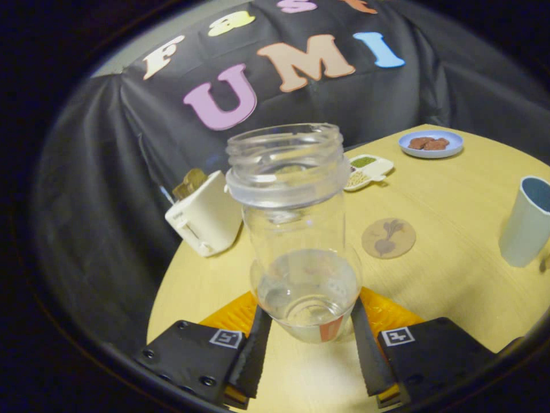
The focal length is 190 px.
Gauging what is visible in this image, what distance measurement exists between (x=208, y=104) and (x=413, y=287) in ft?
2.790

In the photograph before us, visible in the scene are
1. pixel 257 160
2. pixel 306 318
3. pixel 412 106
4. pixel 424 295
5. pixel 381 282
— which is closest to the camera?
pixel 257 160

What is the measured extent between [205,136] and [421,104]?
0.926 m

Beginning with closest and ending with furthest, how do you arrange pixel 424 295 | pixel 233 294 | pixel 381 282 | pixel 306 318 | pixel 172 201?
pixel 306 318, pixel 424 295, pixel 381 282, pixel 233 294, pixel 172 201

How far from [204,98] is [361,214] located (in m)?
0.743

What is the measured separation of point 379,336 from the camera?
0.189 feet

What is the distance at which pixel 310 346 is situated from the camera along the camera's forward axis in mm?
152

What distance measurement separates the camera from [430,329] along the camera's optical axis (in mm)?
45

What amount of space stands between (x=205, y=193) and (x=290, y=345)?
350mm

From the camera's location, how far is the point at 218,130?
67.7 centimetres

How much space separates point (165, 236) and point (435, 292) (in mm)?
1036

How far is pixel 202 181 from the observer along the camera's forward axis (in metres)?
0.452

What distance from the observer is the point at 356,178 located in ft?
1.212

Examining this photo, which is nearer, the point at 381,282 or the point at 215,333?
the point at 215,333

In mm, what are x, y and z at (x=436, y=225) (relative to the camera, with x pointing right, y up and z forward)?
(228, -30, 195)

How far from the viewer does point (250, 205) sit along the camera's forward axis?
0.234 ft

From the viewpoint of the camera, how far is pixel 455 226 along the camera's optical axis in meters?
0.173

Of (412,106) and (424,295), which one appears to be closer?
(424,295)

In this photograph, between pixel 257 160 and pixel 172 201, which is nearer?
pixel 257 160

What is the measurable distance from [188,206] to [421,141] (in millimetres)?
611

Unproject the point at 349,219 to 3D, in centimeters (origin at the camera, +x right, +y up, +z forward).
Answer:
(12.3, -2.4, 29.5)

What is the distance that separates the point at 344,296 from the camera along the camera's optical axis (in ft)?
0.284

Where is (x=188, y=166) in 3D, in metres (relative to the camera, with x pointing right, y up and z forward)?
(-0.398, 0.205, 0.766)
